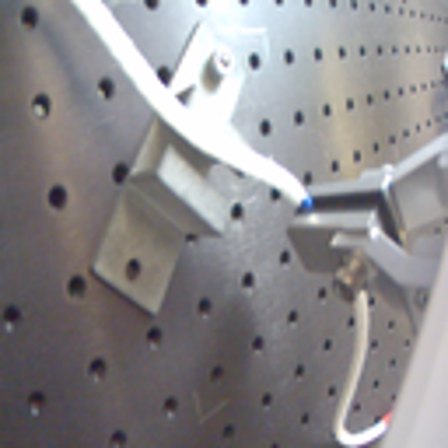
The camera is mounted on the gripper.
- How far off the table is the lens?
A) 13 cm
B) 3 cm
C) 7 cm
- A
